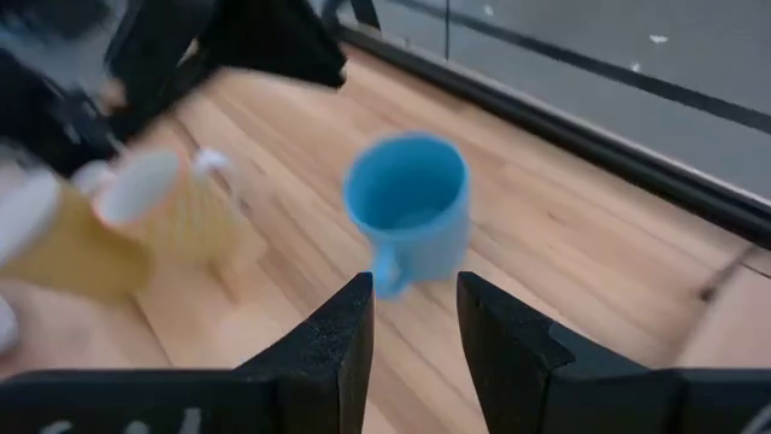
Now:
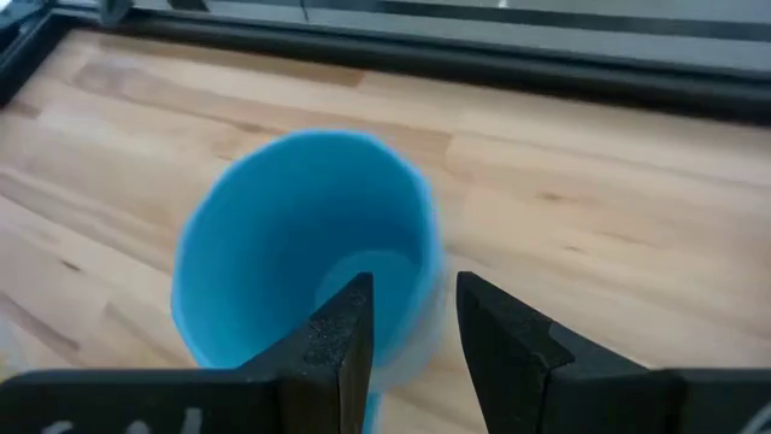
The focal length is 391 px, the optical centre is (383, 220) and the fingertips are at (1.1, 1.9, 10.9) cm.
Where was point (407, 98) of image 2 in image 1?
[486, 128]
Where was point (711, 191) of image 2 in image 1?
[646, 241]
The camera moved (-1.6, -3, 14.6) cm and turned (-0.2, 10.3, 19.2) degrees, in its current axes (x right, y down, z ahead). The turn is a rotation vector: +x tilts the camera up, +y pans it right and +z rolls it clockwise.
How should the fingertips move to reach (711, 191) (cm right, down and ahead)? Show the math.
In image 1: (646, 241)
Lens distortion: small
Corrected for the turn = (646, 241) rotated by (0.2, -10.3, -19.2) degrees = (548, 169)
Shift in x = 548 − 711 = -163 px
Pixels from centre = 548 − 383 = 165 px
Depth = (focal length × move right − pixels from centre × move ahead) ÷ shift = (391 × (-1.6) − 165 × 14.6) ÷ (-163) = (-625.6 − 2409) ÷ (-163) = -3034.6 ÷ (-163) = 18.6 cm
Right of the camera ≈ 15.8 cm
Down from the camera ≈ -1.4 cm
Offset = (right, down, depth) − fingertips = (15.8, -1.4, 18.6) − (1.1, 1.9, 10.9) = (14.7, -3.3, 7.7) cm
Would closing now pinch that exact spot? no
